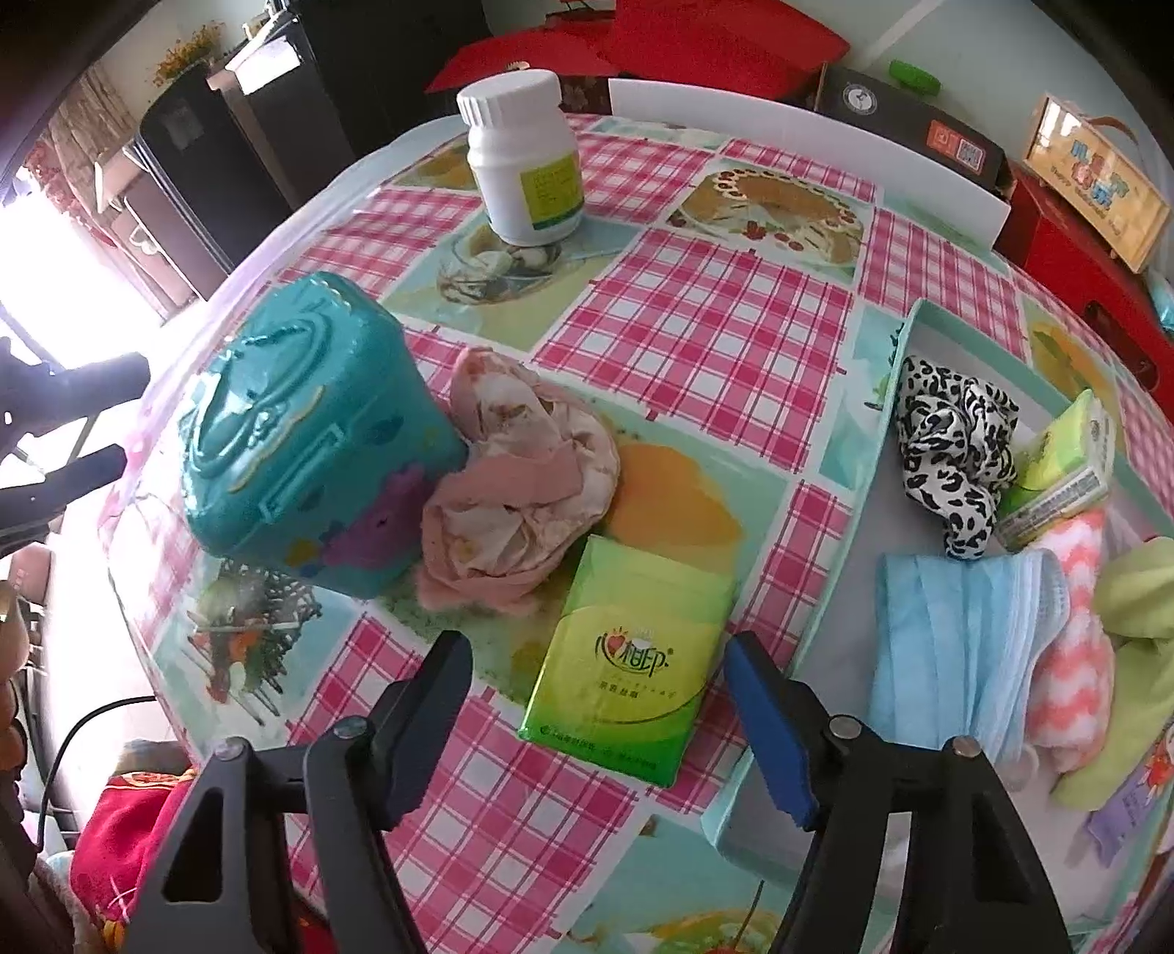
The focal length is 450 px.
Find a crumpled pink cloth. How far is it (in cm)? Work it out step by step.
Location: (512, 492)
Endpoints: (443, 477), (605, 513)
Size in pixels = √((605 − 443)² + (513 − 477)²) = 166 px
Actual size ≈ 5.1 cm
Depth = focal length × actual size ÷ size in pixels = 450 × 5.1 ÷ 166 = 13.8 cm
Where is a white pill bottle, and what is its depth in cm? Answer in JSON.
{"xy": [525, 158], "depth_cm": 16.0}
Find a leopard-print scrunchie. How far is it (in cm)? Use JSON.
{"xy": [946, 447], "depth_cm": 11.2}
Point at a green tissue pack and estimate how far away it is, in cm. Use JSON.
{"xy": [632, 660], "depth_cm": 11.3}
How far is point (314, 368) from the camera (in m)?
0.085
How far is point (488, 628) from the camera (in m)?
0.144
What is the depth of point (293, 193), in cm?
52.2
